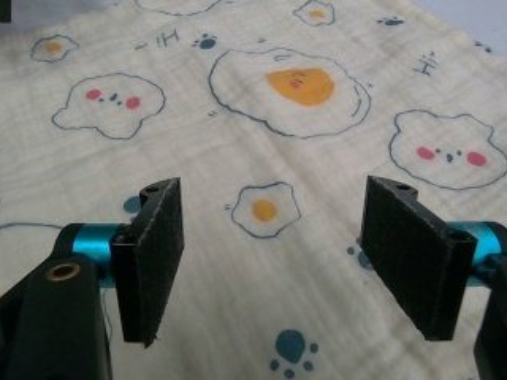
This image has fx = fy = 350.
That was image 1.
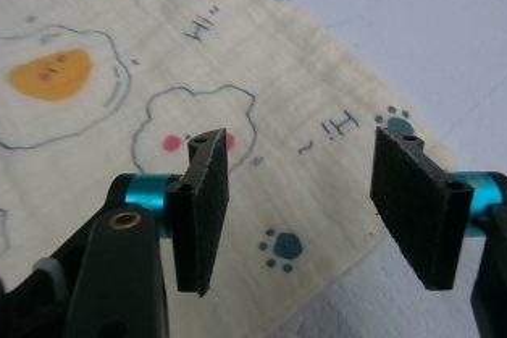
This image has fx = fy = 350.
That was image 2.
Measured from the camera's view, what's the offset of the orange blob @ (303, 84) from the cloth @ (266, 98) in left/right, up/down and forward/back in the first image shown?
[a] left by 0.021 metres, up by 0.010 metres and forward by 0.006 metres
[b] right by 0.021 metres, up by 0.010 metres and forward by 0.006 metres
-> [b]
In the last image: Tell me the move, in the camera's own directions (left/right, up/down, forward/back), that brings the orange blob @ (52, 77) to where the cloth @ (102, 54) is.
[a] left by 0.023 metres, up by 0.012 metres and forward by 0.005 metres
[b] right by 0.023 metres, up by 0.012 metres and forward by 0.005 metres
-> [b]
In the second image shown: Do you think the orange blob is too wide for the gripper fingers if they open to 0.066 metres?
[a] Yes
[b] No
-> [b]
